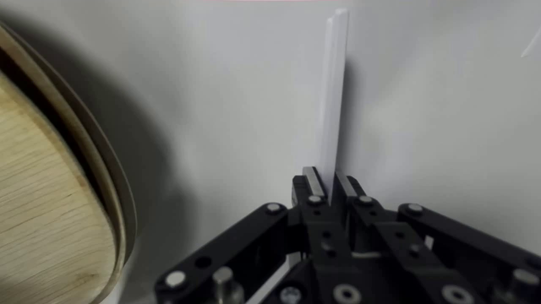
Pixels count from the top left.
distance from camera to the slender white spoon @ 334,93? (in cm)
14.9 cm
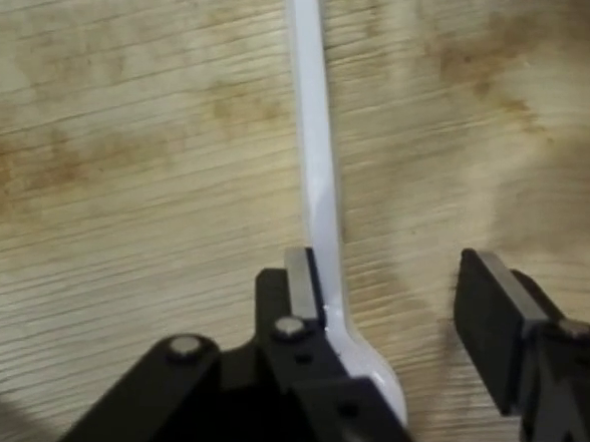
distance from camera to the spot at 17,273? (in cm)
19.2 cm
